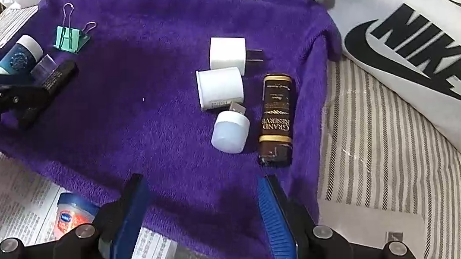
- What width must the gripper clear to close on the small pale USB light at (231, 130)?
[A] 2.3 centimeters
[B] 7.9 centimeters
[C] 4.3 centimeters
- A
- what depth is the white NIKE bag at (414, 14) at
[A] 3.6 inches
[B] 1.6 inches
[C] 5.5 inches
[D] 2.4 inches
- C
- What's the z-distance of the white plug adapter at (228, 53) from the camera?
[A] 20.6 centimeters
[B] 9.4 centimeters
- A
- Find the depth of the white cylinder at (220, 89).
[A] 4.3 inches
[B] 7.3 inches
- B
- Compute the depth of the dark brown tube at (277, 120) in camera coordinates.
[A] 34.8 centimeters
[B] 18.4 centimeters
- B
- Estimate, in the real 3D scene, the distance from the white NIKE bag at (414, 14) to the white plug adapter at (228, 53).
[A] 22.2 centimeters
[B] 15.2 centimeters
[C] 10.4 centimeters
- B
